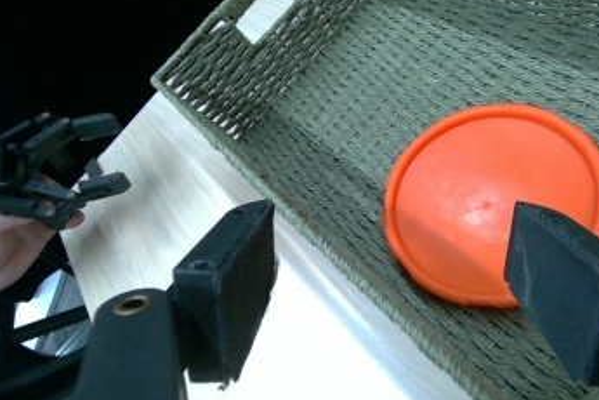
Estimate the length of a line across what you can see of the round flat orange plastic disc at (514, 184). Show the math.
Physical span ≈ 14.7 cm
Edge pixels: (405, 267), (584, 132)
Span in the image = √((584 − 405)² + (267 − 132)²) = 224 px
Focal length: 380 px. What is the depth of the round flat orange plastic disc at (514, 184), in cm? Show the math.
Distance from the camera = focal length × physical span ÷ span in the image = 380 × 14.7 ÷ 224 = 24.9 cm
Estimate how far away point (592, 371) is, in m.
0.070
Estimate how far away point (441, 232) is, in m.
0.265
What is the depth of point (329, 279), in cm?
31.1
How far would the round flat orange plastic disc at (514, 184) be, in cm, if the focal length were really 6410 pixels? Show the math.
Distance from the camera = focal length × physical span ÷ span in the image = 6410 × 14.7 ÷ 224 = 420.7 cm
